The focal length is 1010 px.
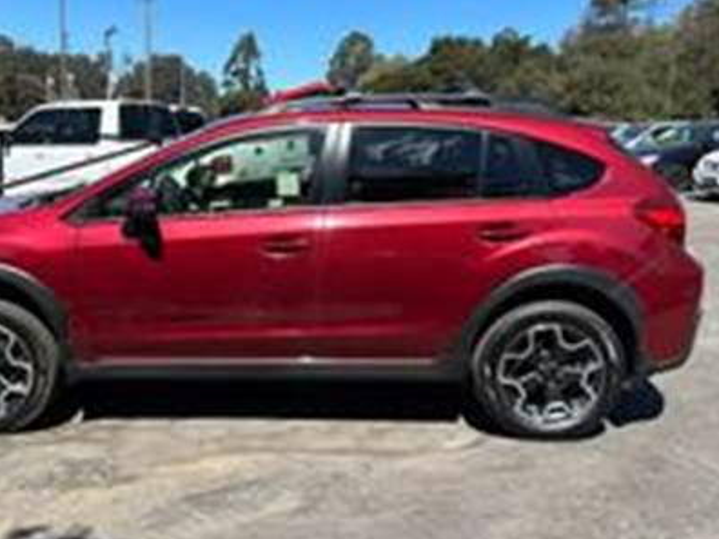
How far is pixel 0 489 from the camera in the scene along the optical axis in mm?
4424

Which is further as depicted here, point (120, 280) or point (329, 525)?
point (120, 280)

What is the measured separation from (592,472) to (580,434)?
0.45 m

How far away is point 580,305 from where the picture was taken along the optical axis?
16.9 feet

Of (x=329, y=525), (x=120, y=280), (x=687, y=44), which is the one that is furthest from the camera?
(x=687, y=44)

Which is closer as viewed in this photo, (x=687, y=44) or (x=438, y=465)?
(x=438, y=465)

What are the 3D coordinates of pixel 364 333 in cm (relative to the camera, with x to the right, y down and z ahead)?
(2, 32, 510)

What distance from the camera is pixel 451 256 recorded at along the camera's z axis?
5.01 metres

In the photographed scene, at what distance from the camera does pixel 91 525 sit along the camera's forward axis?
4069 mm

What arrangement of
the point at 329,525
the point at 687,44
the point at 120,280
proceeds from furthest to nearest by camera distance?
the point at 687,44 → the point at 120,280 → the point at 329,525

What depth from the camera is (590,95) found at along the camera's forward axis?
66493 millimetres

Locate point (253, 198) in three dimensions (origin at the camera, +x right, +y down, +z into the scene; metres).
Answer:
(-0.54, -0.36, 5.10)

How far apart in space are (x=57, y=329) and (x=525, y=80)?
75.1 m

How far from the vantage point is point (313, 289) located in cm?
504

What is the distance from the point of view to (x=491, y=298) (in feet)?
16.6

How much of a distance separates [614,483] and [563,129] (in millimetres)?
1786

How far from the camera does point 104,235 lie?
502cm

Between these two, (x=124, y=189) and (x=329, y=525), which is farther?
(x=124, y=189)

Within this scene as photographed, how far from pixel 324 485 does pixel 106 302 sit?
1469 millimetres

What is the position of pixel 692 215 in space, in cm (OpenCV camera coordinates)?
(530, -87, 1656)

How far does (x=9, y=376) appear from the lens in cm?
512

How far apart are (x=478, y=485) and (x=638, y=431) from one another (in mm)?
1242

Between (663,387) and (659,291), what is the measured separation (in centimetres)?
129
